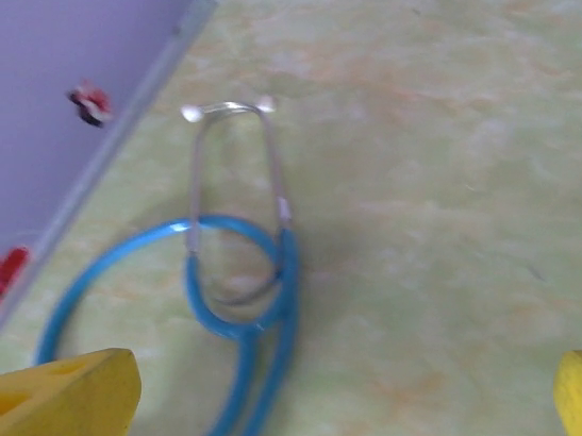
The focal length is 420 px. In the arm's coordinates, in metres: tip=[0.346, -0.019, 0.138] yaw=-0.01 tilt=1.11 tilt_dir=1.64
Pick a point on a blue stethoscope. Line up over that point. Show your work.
Blue stethoscope: pixel (288, 267)
Where the gripper would land: (384, 422)
Offset right in the picture ≈ -0.050 m
Offset up in the picture ≈ 0.078 m
Picture right, in the arm's axes = (cos(yaw), sin(yaw)) = (cos(-0.01), sin(-0.01)) = (1.000, -0.010)
Picture up, in the arm's axes = (-sin(yaw), cos(yaw)) = (0.010, 1.000)
Move = offset right × picture right + offset up × picture up = -0.050 × (1.000, -0.010) + 0.078 × (0.010, 1.000) = (-0.049, 0.079) m
New position = tip + move = (0.346, -0.019) + (-0.049, 0.079) = (0.297, 0.060) m
Length of the move = √((-0.049)² + 0.079²) = 0.093 m
Lined up to begin with (within 0.02 m)? 0.093 ≥ 0.02, so no
